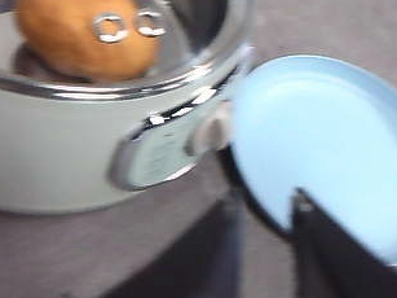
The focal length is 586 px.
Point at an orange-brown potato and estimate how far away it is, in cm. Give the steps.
Pixel: (80, 21)
Edges: (16, 7), (159, 41)
Size in the image = sqrt((159 - 16)^2 + (41 - 7)^2) = 147 px
Actual size ≈ 9.0 cm
Depth = focal length * actual size / size in the image = 586 * 9.0 / 147 = 35.9 cm
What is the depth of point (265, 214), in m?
0.430
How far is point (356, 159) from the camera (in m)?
0.498
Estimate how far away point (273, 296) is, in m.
0.400
